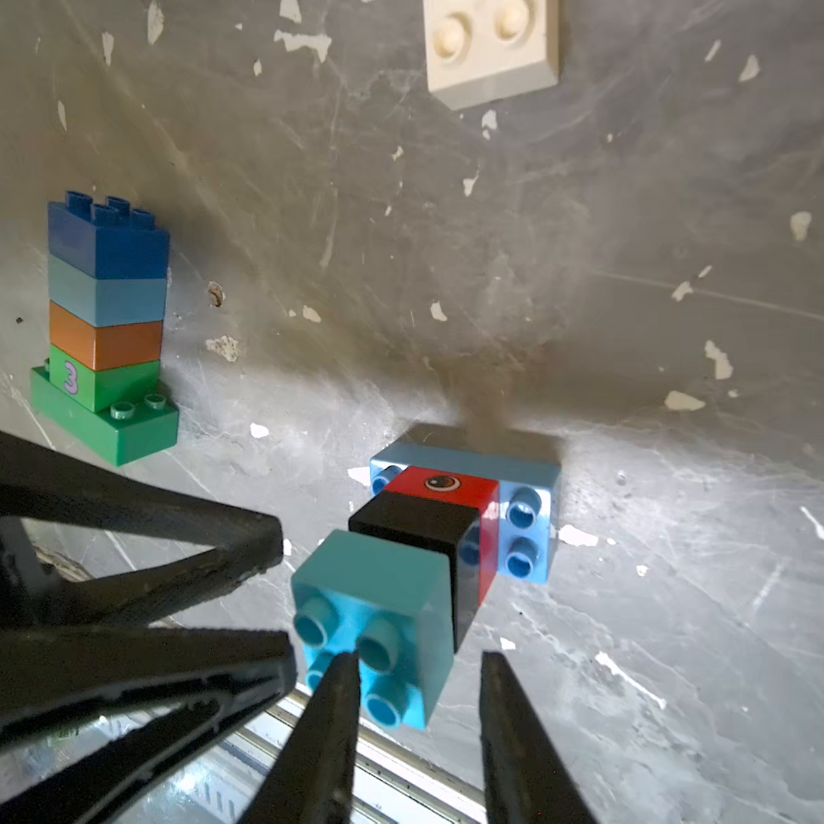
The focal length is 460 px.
### Splitting the image with a vertical line between the taller lego tower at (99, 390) and the teal brick at (369, 585), is the teal brick at (369, 585) in the left or right part?
right

### A speaker who always confuses left and right asks for 'the right one' of the teal brick at (369, 585) and the taller lego tower in this picture. Which do they actually want, the taller lego tower or the teal brick at (369, 585)?
the taller lego tower

### If they were exactly equal in size, which would fill less of the frame: the taller lego tower or the teal brick at (369, 585)?
the taller lego tower

### If the arm drove the camera straight at either of the taller lego tower or the teal brick at (369, 585) at the same speed, which would leave more time to stop before impact?
the taller lego tower

